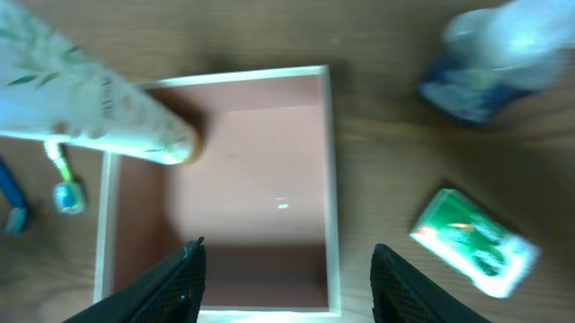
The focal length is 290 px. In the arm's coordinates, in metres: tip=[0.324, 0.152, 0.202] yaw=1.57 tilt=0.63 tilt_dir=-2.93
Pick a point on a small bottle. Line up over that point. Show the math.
Small bottle: pixel (501, 63)
Going straight down, the gripper lands at: (316, 232)
Gap right in the image ≈ 0.135 m
Gap up in the image ≈ 0.120 m
Image right, in the arm's axes = (cos(yaw), sin(yaw)) = (cos(1.57), sin(1.57)) = (0.001, 1.000)
Image up, in the arm's axes = (-sin(yaw), cos(yaw)) = (-1.000, 0.001)
Move = gap right × image right + gap up × image up = 0.135 × (0.001, 1.000) + 0.120 × (-1.000, 0.001) = (-0.120, 0.135) m
Target = tip + move = (0.324, 0.152) + (-0.120, 0.135) = (0.204, 0.287) m
Distance to move = √((-0.120)² + 0.135²) = 0.181 m
Lined up already (within 0.02 m)? 0.181 ≥ 0.02, so no
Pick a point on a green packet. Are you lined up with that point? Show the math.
Green packet: pixel (488, 251)
Going straight down, the gripper lands at: (316, 232)
Gap right in the image ≈ 0.150 m
Gap up in the image ≈ -0.015 m
Image right, in the arm's axes = (cos(yaw), sin(yaw)) = (cos(1.57), sin(1.57)) = (0.001, 1.000)
Image up, in the arm's axes = (-sin(yaw), cos(yaw)) = (-1.000, 0.001)
Move = gap right × image right + gap up × image up = 0.150 × (0.001, 1.000) + (-0.015) × (-1.000, 0.001) = (0.015, 0.150) m
Target = tip + move = (0.324, 0.152) + (0.015, 0.150) = (0.339, 0.302) m
Distance to move = √(0.015² + 0.150²) = 0.151 m
Lined up (within 0.02 m)? 0.151 ≥ 0.02, so no
